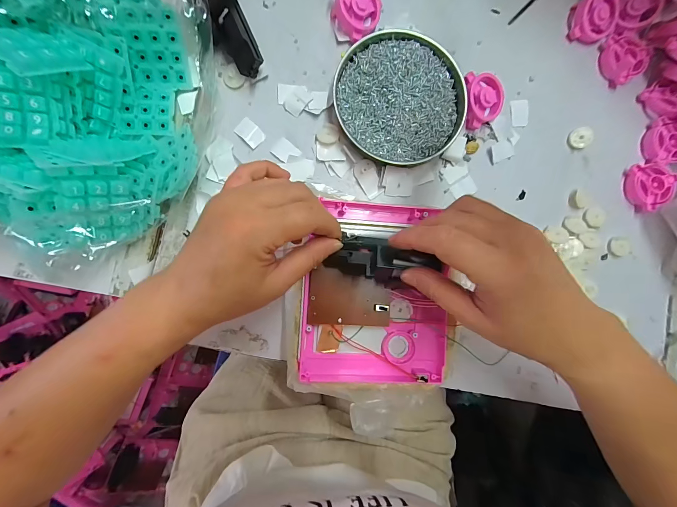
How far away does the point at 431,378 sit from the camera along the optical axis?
27.3 centimetres

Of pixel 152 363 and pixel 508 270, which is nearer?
pixel 508 270

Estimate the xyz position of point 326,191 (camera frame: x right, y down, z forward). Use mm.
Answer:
(-12, -60, 287)

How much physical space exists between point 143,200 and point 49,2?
0.157 meters

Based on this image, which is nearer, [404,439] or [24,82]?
[24,82]

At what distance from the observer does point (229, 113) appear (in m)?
0.304

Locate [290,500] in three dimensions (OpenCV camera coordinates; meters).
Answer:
(-0.036, 0.184, 0.220)

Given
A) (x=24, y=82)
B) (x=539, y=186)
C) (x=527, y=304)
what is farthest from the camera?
(x=539, y=186)

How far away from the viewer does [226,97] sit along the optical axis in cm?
30.4

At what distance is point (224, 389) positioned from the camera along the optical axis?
0.396m

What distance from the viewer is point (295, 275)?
0.672ft

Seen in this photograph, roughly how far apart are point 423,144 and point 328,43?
151 mm

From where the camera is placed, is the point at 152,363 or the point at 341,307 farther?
the point at 341,307

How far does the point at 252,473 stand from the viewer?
0.999 ft

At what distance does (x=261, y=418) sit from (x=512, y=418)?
802 millimetres

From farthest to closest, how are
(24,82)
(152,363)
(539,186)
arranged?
(539,186) > (24,82) > (152,363)

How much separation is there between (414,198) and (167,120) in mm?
254

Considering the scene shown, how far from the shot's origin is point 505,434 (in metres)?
0.837

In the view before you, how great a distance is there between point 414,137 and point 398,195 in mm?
60

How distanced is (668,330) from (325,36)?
1.707 ft

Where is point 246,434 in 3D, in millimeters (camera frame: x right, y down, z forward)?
(-112, 221, 361)

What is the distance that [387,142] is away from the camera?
0.306 metres

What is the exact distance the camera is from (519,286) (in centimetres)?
16.3
